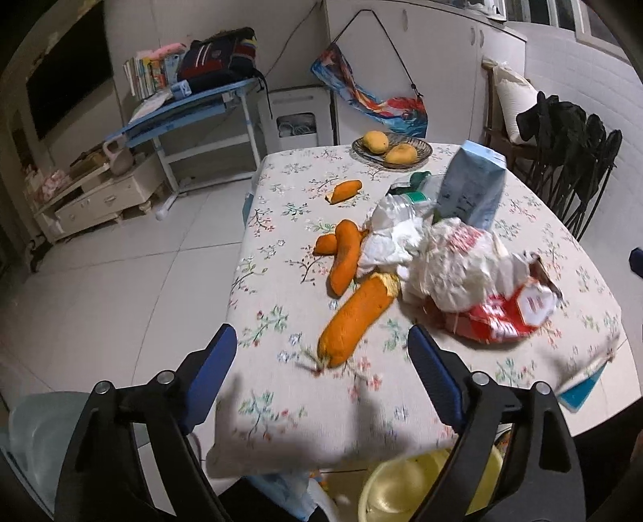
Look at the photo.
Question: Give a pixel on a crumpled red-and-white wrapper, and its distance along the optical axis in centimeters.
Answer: [502, 313], 17 cm

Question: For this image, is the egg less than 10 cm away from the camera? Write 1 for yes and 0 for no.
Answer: No egg in view, so I can't say.

